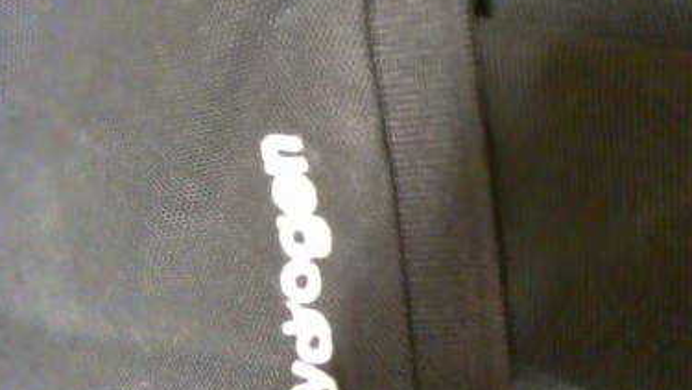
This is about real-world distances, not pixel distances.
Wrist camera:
### Next, the distance between the spot at column 203, row 335 and the spot at column 200, row 305.
0.006m

### Identify the one closer to the camera: the spot at column 200, row 305 or the spot at column 661, row 305.
The spot at column 661, row 305

### which is nearer, the spot at column 203, row 335 or the spot at column 392, row 50
The spot at column 392, row 50

### What is the true 3D distance from the spot at column 464, row 100 to the spot at column 661, row 305?
0.042m

